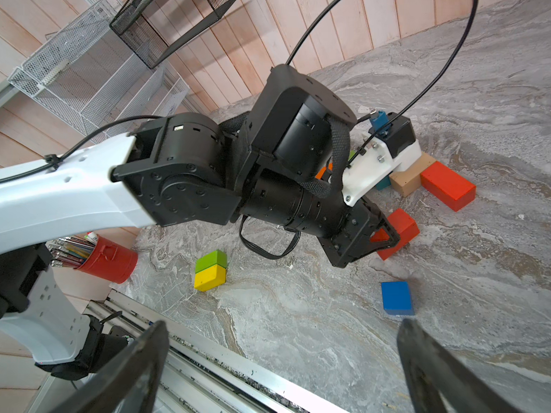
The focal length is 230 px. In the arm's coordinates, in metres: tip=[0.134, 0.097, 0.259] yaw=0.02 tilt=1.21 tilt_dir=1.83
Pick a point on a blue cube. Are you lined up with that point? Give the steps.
Blue cube: at (397, 301)
Where the gripper would land if lowered straight down: (402, 379)
Gap right in the image ≈ 0.018 m (measured in the arm's xy plane; from this camera angle, the point appears left of the landing spot)
Gap up in the image ≈ 0.068 m
Image right, in the arm's axes = (cos(yaw), sin(yaw)) = (cos(0.02), sin(0.02)) = (1.000, 0.020)
Image up, in the arm's axes = (-sin(yaw), cos(yaw)) = (-0.020, 1.000)
Move = gap right × image right + gap up × image up = 0.018 × (1.000, 0.020) + 0.068 × (-0.020, 1.000) = (0.017, 0.068) m
Target = tip + move = (0.134, 0.097) + (0.017, 0.068) = (0.151, 0.165) m
Distance to move = √(0.017² + 0.068²) = 0.070 m
Lined up (within 0.02 m)? 0.070 ≥ 0.02, so no
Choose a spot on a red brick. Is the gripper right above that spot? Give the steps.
Red brick: at (450, 188)
Where the gripper would land if lowered straight down: (402, 379)
Gap right in the image ≈ 0.120 m
Gap up in the image ≈ 0.189 m
Image right, in the arm's axes = (cos(yaw), sin(yaw)) = (cos(0.02), sin(0.02)) = (1.000, 0.020)
Image up, in the arm's axes = (-sin(yaw), cos(yaw)) = (-0.020, 1.000)
Move = gap right × image right + gap up × image up = 0.120 × (1.000, 0.020) + 0.189 × (-0.020, 1.000) = (0.116, 0.191) m
Target = tip + move = (0.134, 0.097) + (0.116, 0.191) = (0.250, 0.288) m
Distance to move = √(0.116² + 0.191²) = 0.223 m
Lined up (within 0.02 m)? 0.223 ≥ 0.02, so no
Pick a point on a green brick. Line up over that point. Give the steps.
Green brick: at (217, 258)
Where the gripper would land if lowered straight down: (402, 379)
Gap right in the image ≈ -0.291 m
Gap up in the image ≈ 0.192 m
Image right, in the arm's axes = (cos(yaw), sin(yaw)) = (cos(0.02), sin(0.02)) = (1.000, 0.020)
Image up, in the arm's axes = (-sin(yaw), cos(yaw)) = (-0.020, 1.000)
Move = gap right × image right + gap up × image up = -0.291 × (1.000, 0.020) + 0.192 × (-0.020, 1.000) = (-0.295, 0.186) m
Target = tip + move = (0.134, 0.097) + (-0.295, 0.186) = (-0.161, 0.283) m
Distance to move = √((-0.295)² + 0.186²) = 0.349 m
Lined up already (within 0.02 m)? 0.349 ≥ 0.02, so no
